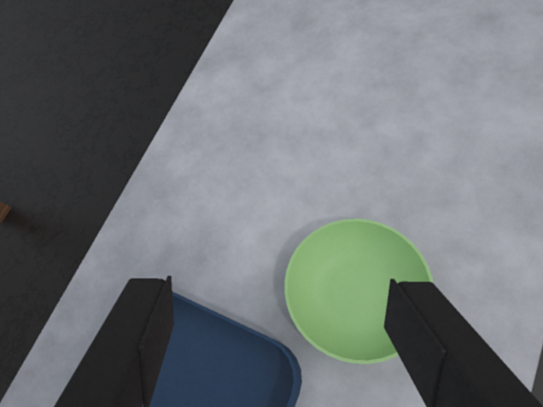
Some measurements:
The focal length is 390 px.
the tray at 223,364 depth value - 41.8 centimeters
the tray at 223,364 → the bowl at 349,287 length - 15.8 centimeters
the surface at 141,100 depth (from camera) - 152.4 centimeters
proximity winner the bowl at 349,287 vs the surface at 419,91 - the bowl at 349,287
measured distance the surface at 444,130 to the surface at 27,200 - 149.9 centimeters
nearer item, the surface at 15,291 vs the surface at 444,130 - the surface at 444,130
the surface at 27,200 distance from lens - 144.9 centimeters
